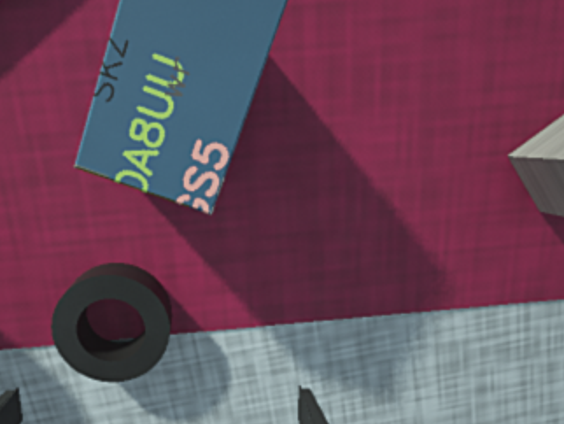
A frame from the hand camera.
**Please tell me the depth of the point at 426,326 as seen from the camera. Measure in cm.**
23.4 centimetres

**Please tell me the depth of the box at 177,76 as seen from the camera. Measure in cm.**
12.6 centimetres

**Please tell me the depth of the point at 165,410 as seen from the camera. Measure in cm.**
21.2 centimetres

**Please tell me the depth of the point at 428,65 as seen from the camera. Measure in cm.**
20.7 centimetres

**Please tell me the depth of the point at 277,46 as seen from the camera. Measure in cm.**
19.1 centimetres

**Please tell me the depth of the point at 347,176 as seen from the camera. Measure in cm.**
20.8 centimetres

